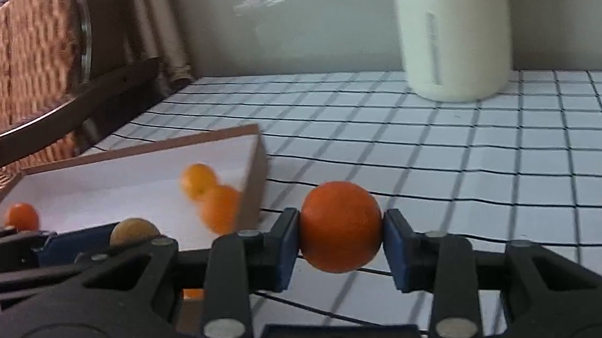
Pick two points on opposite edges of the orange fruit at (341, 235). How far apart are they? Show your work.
Real span ~ 3.2 cm
Edges: (341, 181), (341, 272)
Apparent span = 272 - 181 = 91 px
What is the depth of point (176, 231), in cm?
30.1
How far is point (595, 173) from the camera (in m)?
0.270
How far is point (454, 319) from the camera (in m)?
0.060
